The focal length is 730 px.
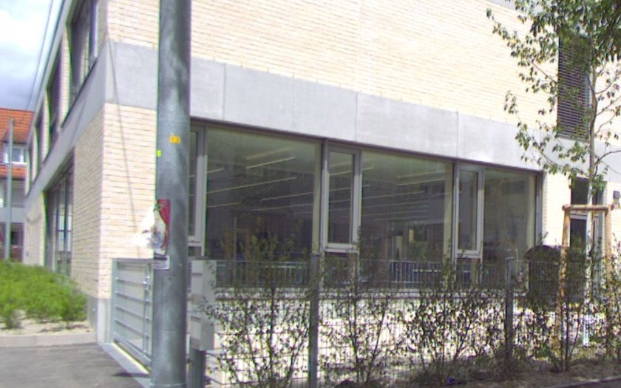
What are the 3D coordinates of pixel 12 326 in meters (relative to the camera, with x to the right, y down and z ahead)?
(-4.47, 1.98, 12.24)

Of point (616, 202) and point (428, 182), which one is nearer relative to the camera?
point (616, 202)

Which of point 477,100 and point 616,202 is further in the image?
point 477,100

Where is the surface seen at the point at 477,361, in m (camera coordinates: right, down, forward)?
(1.85, 1.80, 7.92)

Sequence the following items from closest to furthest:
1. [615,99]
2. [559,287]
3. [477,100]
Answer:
[559,287] < [615,99] < [477,100]

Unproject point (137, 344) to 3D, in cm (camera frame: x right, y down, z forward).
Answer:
(-219, 190, 1006)

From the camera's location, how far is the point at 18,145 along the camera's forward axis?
56.5m

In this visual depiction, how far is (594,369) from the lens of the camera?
25.9 feet

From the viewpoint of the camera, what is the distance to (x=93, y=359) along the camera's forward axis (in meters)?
10.00

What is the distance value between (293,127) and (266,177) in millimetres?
6988

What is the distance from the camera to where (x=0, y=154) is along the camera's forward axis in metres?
56.2

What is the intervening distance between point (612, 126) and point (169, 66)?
6.30 metres

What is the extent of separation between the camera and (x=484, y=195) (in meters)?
16.4

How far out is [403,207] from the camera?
28.8 m

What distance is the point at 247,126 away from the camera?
540 inches

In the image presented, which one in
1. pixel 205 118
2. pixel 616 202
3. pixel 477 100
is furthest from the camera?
pixel 477 100

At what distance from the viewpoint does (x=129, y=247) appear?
12.4m

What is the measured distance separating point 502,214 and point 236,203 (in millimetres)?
13906

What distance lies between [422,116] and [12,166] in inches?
1828

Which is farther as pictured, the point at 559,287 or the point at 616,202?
the point at 616,202

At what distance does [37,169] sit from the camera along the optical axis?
102 feet

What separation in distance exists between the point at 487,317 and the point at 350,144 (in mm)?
7808

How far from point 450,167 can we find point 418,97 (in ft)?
5.95
